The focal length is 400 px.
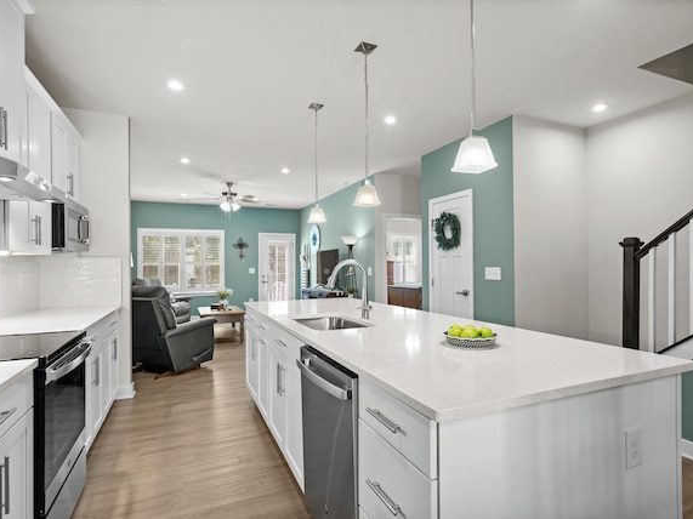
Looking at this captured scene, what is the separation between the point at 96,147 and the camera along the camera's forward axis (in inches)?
145

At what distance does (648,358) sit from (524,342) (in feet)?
1.53

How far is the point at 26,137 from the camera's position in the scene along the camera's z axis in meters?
2.39

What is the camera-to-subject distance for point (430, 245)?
5.05m

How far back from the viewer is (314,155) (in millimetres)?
5241

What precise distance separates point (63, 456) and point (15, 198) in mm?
1275

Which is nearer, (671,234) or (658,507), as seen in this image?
(658,507)

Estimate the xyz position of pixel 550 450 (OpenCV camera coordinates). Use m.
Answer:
(0.59, 0.56, 1.16)

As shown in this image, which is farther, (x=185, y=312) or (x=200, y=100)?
(x=185, y=312)

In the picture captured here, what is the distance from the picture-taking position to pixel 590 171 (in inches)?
161

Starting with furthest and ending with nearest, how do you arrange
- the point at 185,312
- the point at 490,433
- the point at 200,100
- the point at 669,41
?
the point at 185,312 → the point at 200,100 → the point at 669,41 → the point at 490,433

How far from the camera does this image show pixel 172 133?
4329mm

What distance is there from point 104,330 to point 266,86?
88.1 inches

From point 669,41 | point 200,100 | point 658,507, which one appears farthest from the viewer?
point 200,100

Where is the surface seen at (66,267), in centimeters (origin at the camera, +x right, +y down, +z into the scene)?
(-245, 7, 358)

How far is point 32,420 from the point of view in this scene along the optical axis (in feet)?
5.24

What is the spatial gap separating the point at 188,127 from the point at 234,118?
0.59 meters

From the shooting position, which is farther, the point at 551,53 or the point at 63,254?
the point at 63,254

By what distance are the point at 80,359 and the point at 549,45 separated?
3.32 metres

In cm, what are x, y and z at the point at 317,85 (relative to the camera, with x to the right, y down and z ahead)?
(-23, -138, 317)

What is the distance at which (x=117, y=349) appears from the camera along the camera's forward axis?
3605mm

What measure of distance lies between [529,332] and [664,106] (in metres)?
2.92

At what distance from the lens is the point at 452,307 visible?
4.66m
